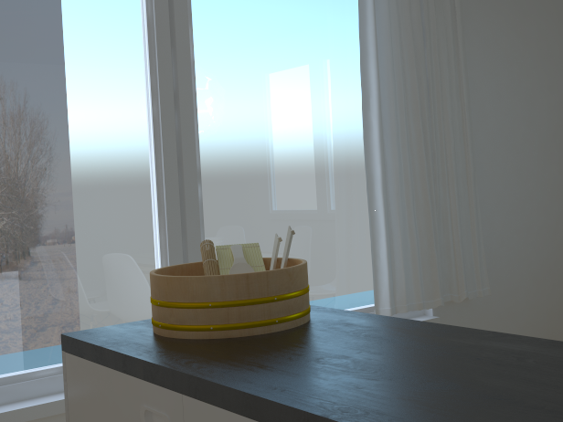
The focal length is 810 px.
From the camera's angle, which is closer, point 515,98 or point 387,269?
point 387,269

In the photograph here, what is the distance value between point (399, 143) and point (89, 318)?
5.46 feet

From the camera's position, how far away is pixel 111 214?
3250mm

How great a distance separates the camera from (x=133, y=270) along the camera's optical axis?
3.30 metres

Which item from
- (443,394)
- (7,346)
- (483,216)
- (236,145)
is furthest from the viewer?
(483,216)

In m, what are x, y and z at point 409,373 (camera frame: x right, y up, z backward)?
(0.22, -0.27, -1.36)

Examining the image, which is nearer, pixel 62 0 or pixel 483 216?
pixel 62 0

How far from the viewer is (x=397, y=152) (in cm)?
387

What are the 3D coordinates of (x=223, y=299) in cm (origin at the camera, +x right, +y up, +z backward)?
(-12, -19, -178)

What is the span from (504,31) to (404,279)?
1631 mm

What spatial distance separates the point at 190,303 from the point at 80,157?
1554 millimetres

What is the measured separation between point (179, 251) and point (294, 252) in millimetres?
611

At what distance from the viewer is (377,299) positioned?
386 cm

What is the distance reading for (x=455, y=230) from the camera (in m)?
4.11

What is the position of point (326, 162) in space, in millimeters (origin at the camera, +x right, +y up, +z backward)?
(218, 235, -3872)

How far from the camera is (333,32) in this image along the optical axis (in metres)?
3.90

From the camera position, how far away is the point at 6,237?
3.02m

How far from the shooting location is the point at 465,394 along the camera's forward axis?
1.21 metres

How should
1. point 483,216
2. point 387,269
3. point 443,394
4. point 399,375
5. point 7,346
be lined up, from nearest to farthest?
1. point 443,394
2. point 399,375
3. point 7,346
4. point 387,269
5. point 483,216

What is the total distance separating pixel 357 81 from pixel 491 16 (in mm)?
1011

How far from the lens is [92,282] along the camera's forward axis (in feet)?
10.5

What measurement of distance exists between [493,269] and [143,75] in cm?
224

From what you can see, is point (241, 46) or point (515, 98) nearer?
point (241, 46)
